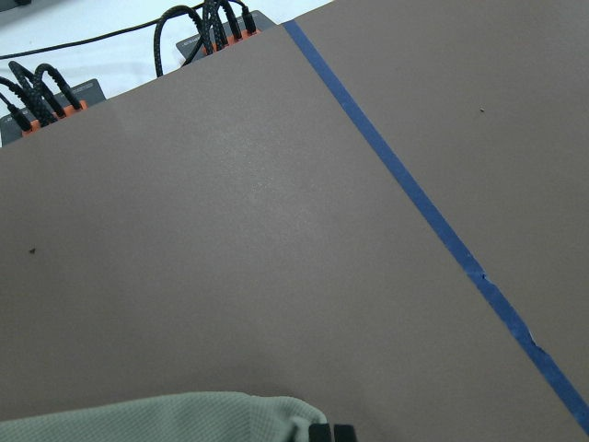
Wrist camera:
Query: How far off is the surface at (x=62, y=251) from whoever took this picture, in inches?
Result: Approximately 9.7 inches.
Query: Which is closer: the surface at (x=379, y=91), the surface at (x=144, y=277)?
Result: Pretty sure it's the surface at (x=144, y=277).
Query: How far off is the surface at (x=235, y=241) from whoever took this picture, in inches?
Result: Maybe 9.9 inches.
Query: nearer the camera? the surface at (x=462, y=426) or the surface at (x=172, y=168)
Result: the surface at (x=462, y=426)
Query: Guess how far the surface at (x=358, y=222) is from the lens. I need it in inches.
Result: Its depth is about 10.1 inches.
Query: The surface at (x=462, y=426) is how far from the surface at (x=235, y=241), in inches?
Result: It's about 6.1 inches.
